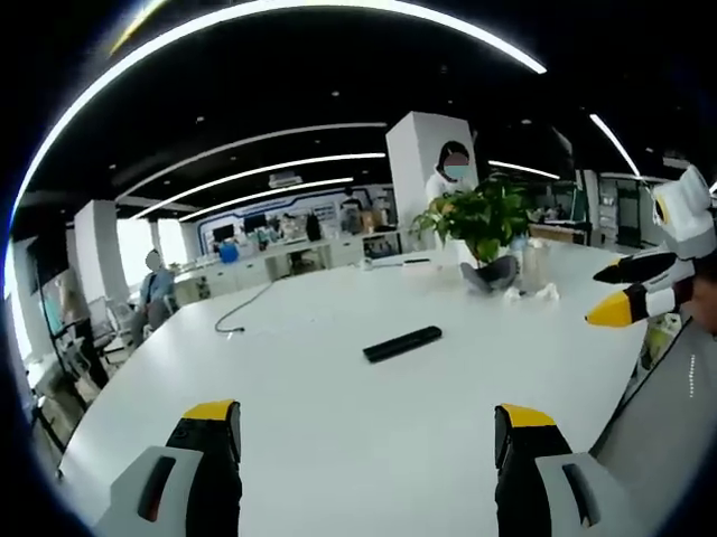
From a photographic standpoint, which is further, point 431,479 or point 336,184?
point 336,184

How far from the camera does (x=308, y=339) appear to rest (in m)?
0.493

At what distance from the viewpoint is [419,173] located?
290.6cm

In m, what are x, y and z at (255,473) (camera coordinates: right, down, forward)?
(-0.130, 0.208, 0.182)

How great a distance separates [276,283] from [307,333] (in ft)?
2.107

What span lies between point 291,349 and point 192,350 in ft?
1.045

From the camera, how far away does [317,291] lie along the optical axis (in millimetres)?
838

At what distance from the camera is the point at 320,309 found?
2.172ft

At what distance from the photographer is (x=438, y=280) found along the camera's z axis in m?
0.748

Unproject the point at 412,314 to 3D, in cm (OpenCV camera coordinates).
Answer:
(9.5, 6.0, 53.6)

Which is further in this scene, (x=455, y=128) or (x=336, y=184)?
(x=336, y=184)

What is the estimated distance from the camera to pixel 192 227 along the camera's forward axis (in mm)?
4360

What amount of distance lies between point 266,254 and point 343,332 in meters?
2.682

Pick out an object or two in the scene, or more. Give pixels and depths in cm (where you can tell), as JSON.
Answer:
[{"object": "cable", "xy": [241, 329]}, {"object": "white table", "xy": [336, 425], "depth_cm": 25.8}, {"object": "potted green plant", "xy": [484, 229], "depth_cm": 60.0}, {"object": "black remote control", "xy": [402, 344], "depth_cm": 40.5}]

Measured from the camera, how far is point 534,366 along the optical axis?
0.283 metres

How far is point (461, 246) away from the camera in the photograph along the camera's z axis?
70.3 cm

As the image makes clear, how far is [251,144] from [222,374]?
3.987 metres

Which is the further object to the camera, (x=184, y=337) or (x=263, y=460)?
(x=184, y=337)
